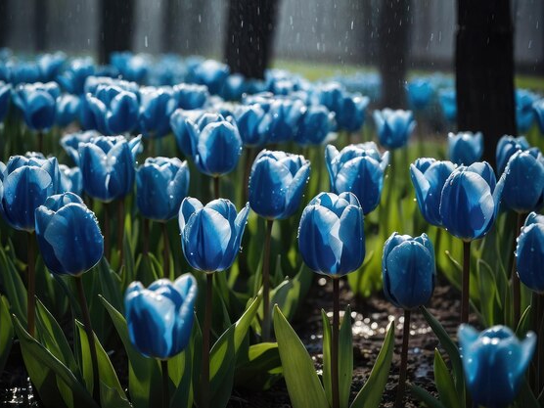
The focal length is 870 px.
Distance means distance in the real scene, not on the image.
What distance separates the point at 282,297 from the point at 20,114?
2.80m

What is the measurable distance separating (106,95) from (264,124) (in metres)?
0.63

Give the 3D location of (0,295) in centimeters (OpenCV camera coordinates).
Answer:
(-65, 22, 208)

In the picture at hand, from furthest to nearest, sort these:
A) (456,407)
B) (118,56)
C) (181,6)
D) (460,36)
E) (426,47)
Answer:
1. (181,6)
2. (426,47)
3. (118,56)
4. (460,36)
5. (456,407)

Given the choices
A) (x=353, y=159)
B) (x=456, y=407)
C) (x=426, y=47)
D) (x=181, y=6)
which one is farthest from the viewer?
(x=181, y=6)

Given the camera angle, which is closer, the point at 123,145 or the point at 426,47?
the point at 123,145

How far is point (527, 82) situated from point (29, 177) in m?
14.1

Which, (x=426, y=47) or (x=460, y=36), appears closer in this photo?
(x=460, y=36)

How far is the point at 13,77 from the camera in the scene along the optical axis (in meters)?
4.95

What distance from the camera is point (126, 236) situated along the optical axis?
252 cm

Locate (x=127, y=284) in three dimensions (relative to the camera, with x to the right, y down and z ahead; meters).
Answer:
(-0.40, 0.22, 2.45)

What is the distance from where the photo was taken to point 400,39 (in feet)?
37.3

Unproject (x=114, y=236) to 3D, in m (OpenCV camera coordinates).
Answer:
(-0.56, 0.12, 3.13)

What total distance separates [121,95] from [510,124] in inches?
66.2

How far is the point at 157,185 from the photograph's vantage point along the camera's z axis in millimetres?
2261

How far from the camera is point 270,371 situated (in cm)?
227

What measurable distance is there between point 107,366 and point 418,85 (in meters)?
3.67

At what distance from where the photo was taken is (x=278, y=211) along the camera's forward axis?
215 centimetres

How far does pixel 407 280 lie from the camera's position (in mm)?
1733

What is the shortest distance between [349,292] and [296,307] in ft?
2.15

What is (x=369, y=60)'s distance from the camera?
2132cm

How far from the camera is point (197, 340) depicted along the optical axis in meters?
1.96

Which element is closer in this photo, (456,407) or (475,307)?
(456,407)
